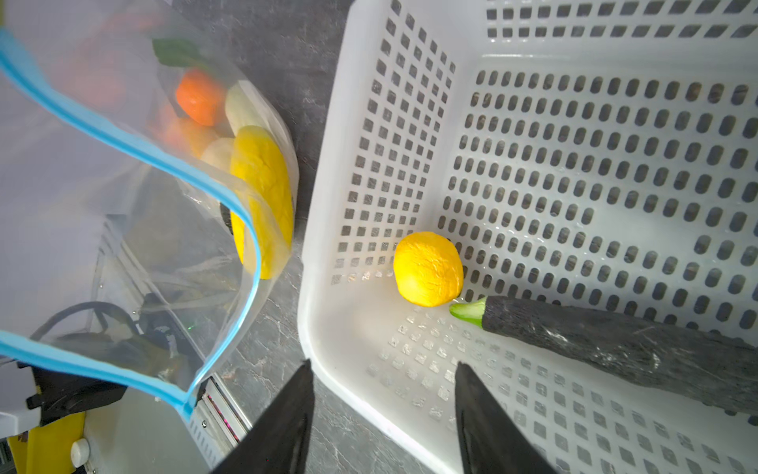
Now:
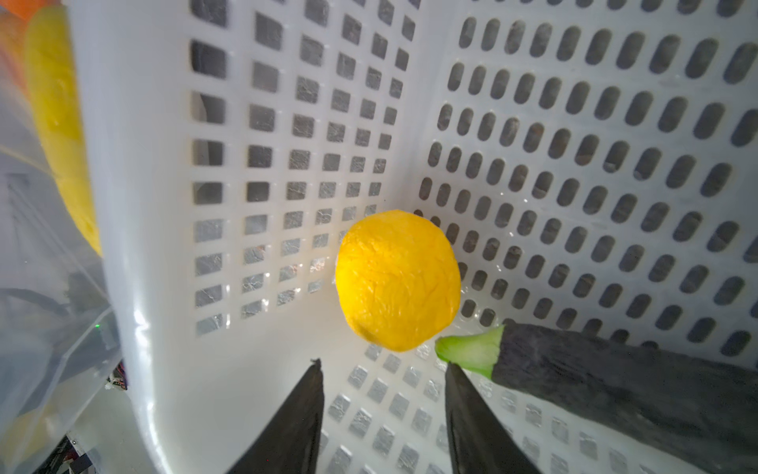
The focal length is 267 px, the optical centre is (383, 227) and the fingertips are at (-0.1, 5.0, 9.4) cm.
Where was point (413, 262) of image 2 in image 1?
[438, 254]
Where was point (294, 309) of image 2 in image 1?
[369, 285]
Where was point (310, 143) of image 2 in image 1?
[387, 194]
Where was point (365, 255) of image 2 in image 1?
[412, 250]
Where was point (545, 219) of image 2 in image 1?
[509, 238]
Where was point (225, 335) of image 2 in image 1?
[340, 288]
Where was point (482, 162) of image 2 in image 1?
[473, 207]
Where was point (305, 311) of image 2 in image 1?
[373, 288]
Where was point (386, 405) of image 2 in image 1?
[420, 344]
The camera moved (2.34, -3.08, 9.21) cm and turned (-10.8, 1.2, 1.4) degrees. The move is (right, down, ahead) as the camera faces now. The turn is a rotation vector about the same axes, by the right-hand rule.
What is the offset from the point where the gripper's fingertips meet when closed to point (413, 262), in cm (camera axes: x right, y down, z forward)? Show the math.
Match in image 1: (438, 254)
Lens distortion: small
With the camera's turn undone = (438, 254) rotated by (10.8, -1.2, -1.4) degrees = (432, 202)
Parallax in y = 202 - 262 = -60 px
Pixels from centre = 202 - 227 = -25 px
Depth = (focal length * move down - pixels from centre * move ahead) / parallax = (267 * (-3.08) - (-25) * 9.21) / (-60) = (-822.36 - (-230.25)) / (-60) = -592.11 / (-60) = 9.9 cm
Right of the camera = (x - centre x) * depth / focal length = (413 - 383) * 9.9 / 267 = 1.1 cm
Down from the camera = (y - centre y) * depth / focal length = (262 - 227) * 9.9 / 267 = 1.3 cm
Offset = (right, down, depth) - fingertips = (1.1, 1.3, 9.9) - (-0.1, 5.0, 9.4) = (1.2, -3.7, 0.5) cm
Would the fingertips close on that exact spot? no
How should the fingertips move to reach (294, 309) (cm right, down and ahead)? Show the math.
Match in image 1: (369, 285)
Lens distortion: small
With the camera's turn undone = (369, 285) rotated by (10.8, -1.2, -1.4) degrees = (365, 234)
Parallax in y = 234 - 309 = -75 px
Pixels from centre = 234 - 227 = 7 px
Depth = (focal length * move down - pixels from centre * move ahead) / parallax = (267 * (-3.08) - 7 * 9.21) / (-75) = (-822.36 - 64.47) / (-75) = -886.83 / (-75) = 11.8 cm
Right of the camera: about -3.9 cm
Down from the camera: about 3.4 cm
Offset = (right, down, depth) - fingertips = (-3.9, 3.4, 11.8) - (-0.1, 5.0, 9.4) = (-3.8, -1.6, 2.4) cm
Would the fingertips close on that exact spot? no
